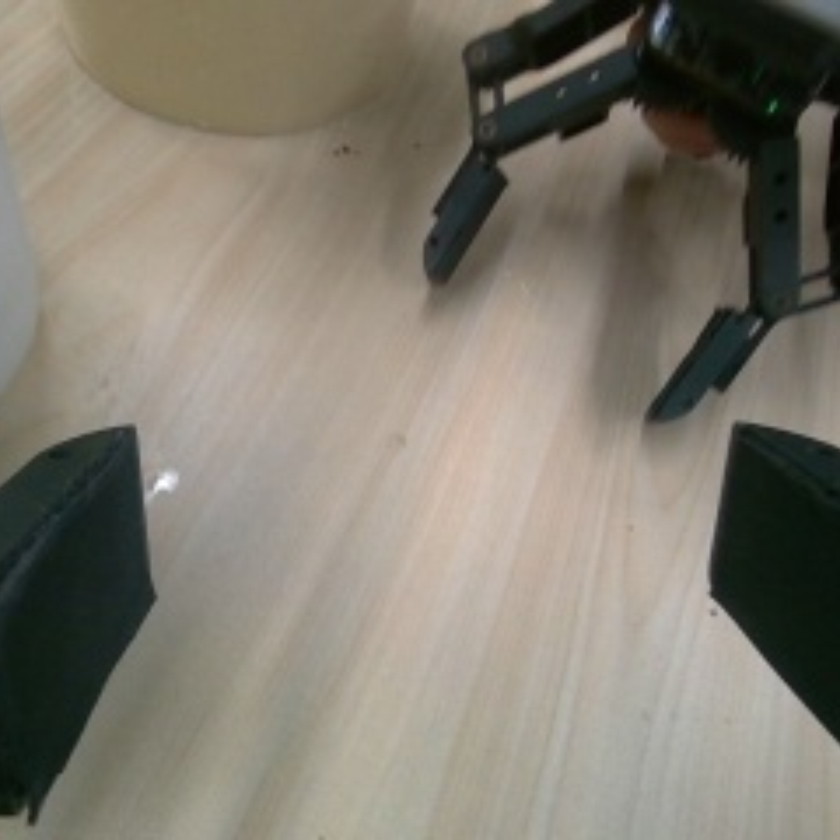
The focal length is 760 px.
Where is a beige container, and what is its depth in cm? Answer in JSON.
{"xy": [229, 64], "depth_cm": 24.8}
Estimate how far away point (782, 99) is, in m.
0.20
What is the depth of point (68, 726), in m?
0.08
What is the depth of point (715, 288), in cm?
27.2
